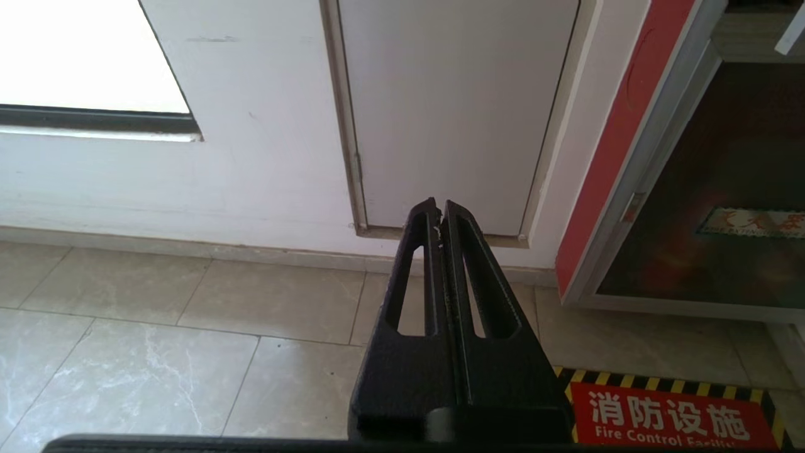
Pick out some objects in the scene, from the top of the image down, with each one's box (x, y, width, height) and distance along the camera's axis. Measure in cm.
- white access panel door: [340, 0, 237, 235]; 98.2 cm
- window: [0, 0, 197, 132]; 108.7 cm
- red floor sign: [570, 383, 208, 67]; 111.0 cm

